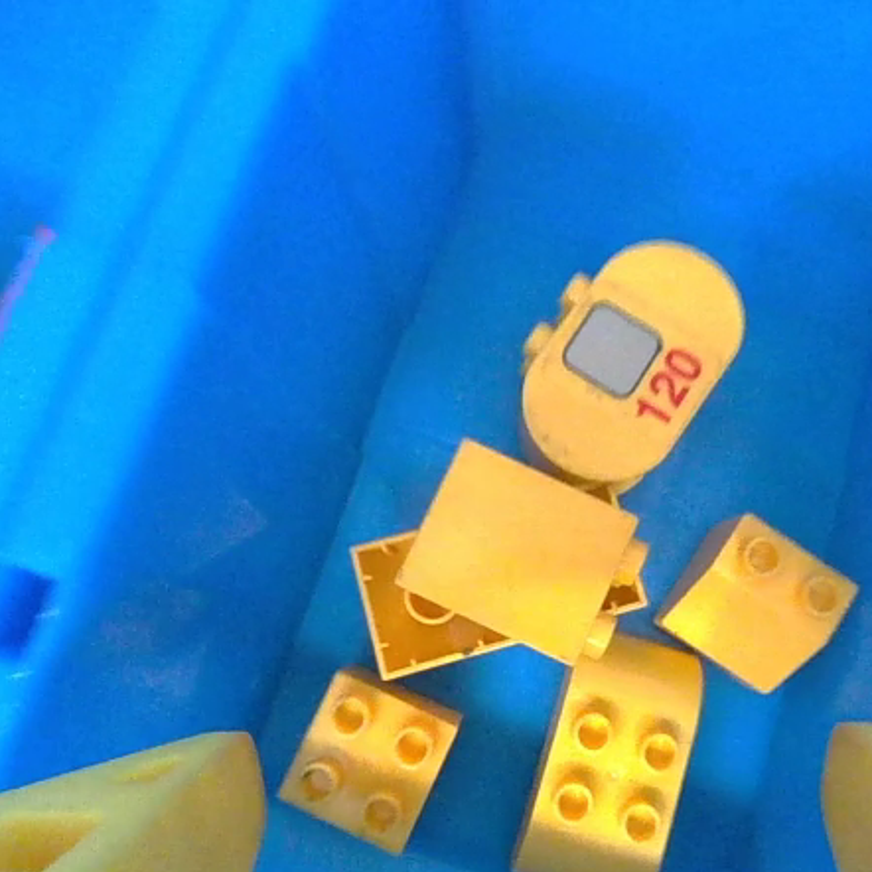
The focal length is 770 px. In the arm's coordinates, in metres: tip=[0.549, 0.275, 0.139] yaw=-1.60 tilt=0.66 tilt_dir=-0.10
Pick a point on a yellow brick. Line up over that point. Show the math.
Yellow brick: at (371, 750)
Spot straight below the gripper: (522, 704)
Offset right in the image ≈ -0.035 m
Offset up in the image ≈ -0.008 m
Image right, in the arm's axes = (cos(yaw), sin(yaw)) = (cos(-1.60), sin(-1.60)) = (-0.029, -1.000)
Image up, in the arm's axes = (-sin(yaw), cos(yaw)) = (1.000, -0.029)
Move = offset right × image right + offset up × image up = -0.035 × (-0.029, -1.000) + (-0.008) × (1.000, -0.029) = (-0.007, 0.035) m
New position = tip + move = (0.549, 0.275) + (-0.007, 0.035) = (0.542, 0.310) m
Length of the move = √((-0.007)² + 0.035²) = 0.036 m
Already lined up (within 0.02 m)? 0.036 ≥ 0.02, so no
